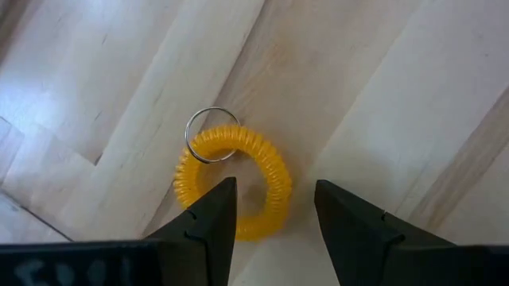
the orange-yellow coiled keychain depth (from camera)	10.0 cm
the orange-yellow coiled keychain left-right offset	Left: 2.1 cm
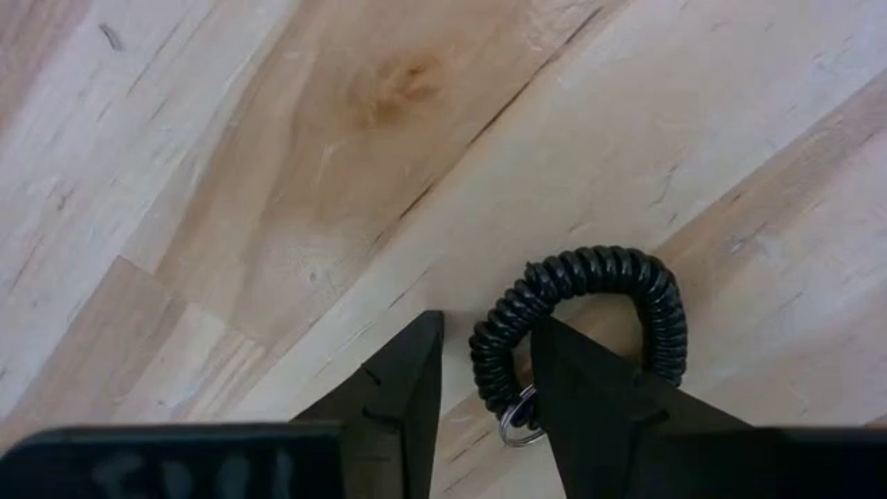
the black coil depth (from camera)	9.2 cm
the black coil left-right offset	Right: 2.2 cm
